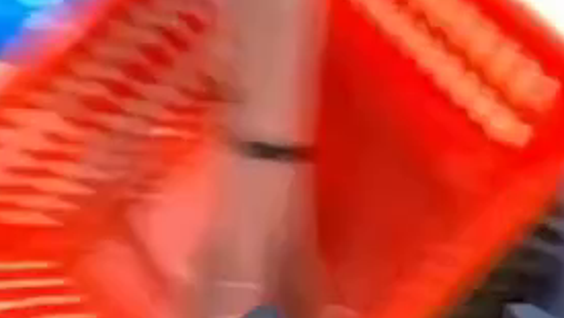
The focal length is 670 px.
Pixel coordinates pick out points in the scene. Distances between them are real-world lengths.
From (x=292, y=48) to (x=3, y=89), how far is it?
0.246 ft

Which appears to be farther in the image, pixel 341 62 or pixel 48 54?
pixel 341 62

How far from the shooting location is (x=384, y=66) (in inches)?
7.84

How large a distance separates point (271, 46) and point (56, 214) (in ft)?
0.304

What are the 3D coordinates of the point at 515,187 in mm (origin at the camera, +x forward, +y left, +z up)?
(142, -51, -6)

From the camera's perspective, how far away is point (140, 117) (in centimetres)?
20.5

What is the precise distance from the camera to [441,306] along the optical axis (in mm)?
139

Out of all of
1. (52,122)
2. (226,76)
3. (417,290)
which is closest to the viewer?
(417,290)

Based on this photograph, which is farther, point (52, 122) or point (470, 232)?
point (52, 122)

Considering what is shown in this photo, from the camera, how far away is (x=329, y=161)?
0.204 metres

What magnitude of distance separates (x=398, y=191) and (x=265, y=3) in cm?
7.6

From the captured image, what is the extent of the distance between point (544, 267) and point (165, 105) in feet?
0.393

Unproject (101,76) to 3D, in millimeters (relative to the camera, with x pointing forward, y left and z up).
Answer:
(188, 48, 22)

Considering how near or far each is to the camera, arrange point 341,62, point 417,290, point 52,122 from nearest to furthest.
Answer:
1. point 417,290
2. point 52,122
3. point 341,62

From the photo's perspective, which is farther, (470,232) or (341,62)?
(341,62)

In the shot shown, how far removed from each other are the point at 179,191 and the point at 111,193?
2.1 cm

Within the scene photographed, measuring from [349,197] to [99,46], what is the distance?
0.267 ft

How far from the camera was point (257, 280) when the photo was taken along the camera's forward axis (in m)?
0.171

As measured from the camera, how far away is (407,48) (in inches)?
7.35

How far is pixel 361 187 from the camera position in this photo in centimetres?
20.0

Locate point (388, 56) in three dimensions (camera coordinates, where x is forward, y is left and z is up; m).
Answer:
(0.195, -0.031, 0.030)

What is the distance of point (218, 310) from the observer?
6.93 inches

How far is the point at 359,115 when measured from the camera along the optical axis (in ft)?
0.673
